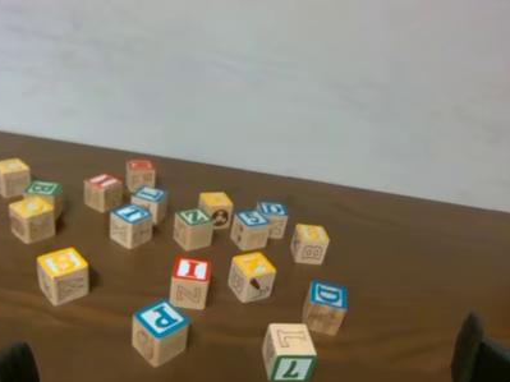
Would pushing the block @ <160, 321> to the left, as seen from the camera, move it toward the wooden cube @ <63, 276>?
Answer: yes
If the robot pushed the block @ <160, 321> sideways toward the wooden cube @ <63, 276>, would it push to the right or left, as seen by the camera?
Answer: left
